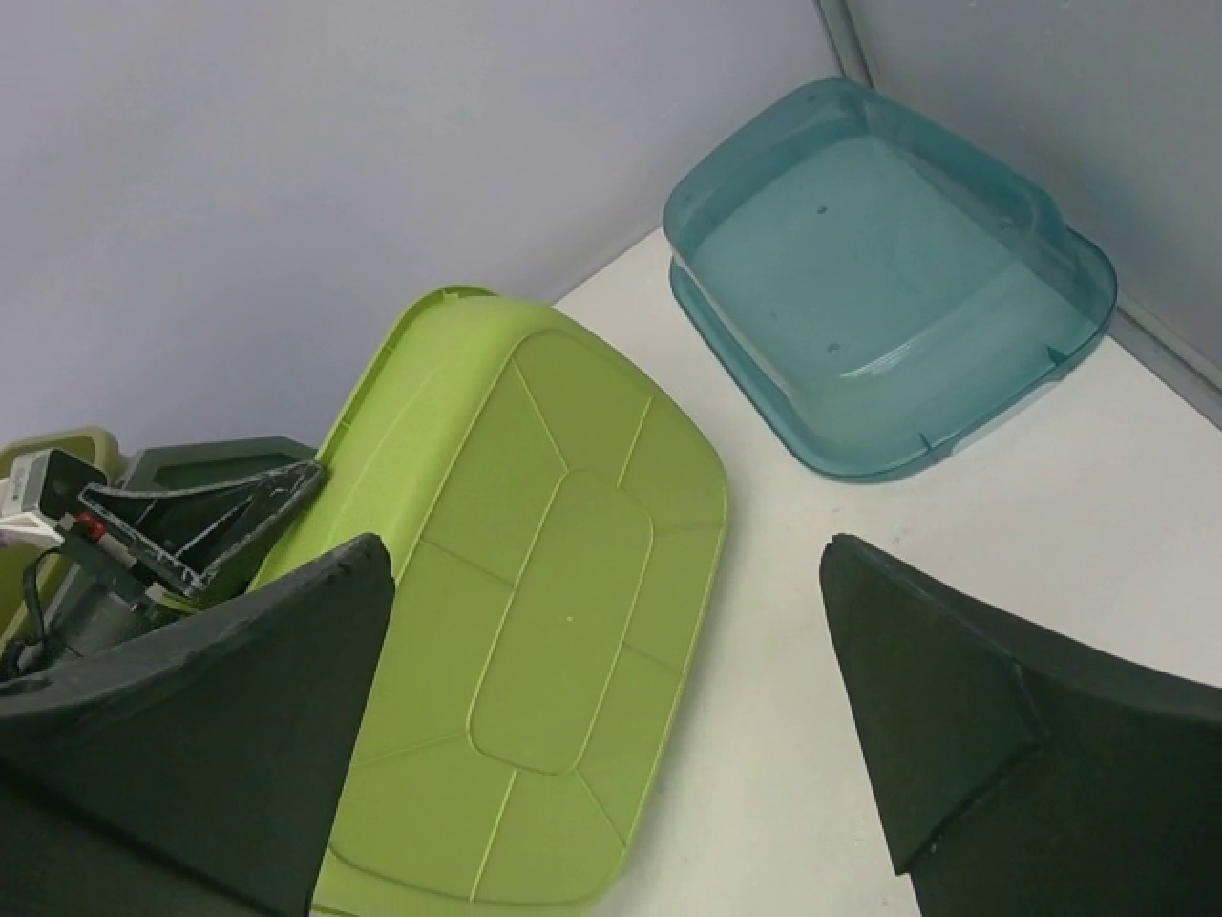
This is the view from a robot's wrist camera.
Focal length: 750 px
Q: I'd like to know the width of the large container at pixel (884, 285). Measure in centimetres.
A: roughly 24.5 centimetres
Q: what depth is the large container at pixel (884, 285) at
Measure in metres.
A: roughly 0.568 metres
